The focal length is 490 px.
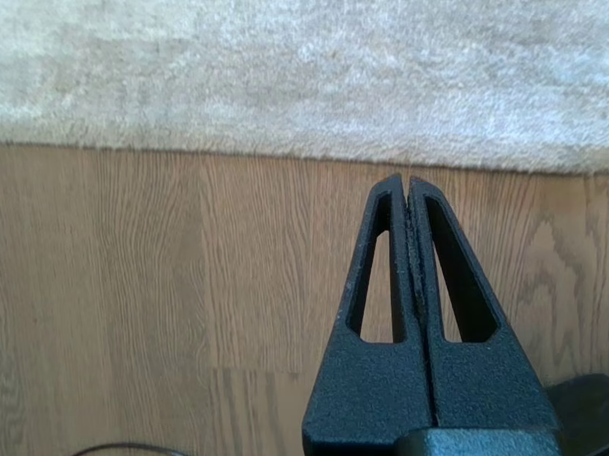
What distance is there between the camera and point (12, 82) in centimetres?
56.9

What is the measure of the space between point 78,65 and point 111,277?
25.0 centimetres

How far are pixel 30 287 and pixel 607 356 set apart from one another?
726mm

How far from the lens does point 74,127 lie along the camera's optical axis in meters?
0.573

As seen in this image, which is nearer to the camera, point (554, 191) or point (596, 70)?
point (596, 70)

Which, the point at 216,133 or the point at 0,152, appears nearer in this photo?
the point at 216,133

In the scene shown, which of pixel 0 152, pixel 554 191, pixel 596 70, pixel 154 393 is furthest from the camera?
pixel 154 393

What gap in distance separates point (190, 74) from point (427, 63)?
0.251m

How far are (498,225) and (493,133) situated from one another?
10.9 centimetres

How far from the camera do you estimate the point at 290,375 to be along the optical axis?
63.2 centimetres

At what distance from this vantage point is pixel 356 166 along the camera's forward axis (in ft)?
1.773

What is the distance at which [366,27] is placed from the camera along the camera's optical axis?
0.488 meters

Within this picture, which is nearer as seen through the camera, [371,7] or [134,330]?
[371,7]

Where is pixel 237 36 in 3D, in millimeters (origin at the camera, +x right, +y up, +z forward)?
(-68, 199, 511)

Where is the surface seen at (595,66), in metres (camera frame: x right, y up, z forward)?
(0.293, 0.164, 0.455)

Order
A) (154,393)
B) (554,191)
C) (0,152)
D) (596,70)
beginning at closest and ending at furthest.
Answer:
(596,70)
(554,191)
(0,152)
(154,393)

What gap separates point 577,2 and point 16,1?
57.7 cm

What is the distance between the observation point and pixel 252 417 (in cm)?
66.0

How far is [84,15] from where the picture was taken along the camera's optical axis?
20.97 inches

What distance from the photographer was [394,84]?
1.637 feet

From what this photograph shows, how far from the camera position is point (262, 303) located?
60.8cm

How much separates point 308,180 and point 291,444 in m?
0.360

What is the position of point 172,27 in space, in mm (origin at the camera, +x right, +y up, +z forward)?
(-136, 209, 520)
